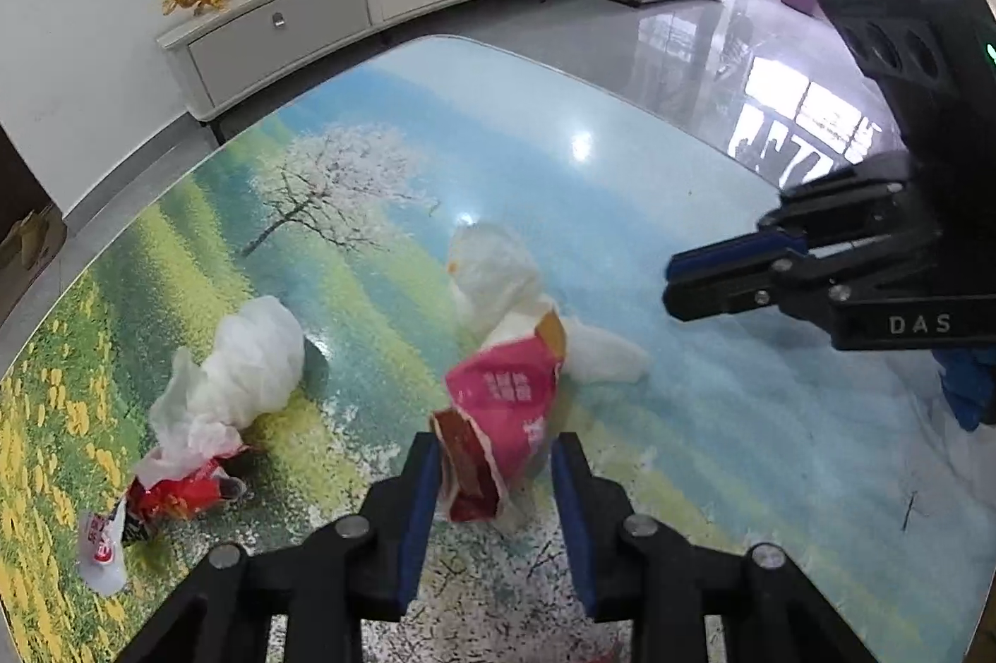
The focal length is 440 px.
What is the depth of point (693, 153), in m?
0.235
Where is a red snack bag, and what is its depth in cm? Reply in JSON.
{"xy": [504, 389], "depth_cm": 13.1}
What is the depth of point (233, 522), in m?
0.138
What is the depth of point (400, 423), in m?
0.159
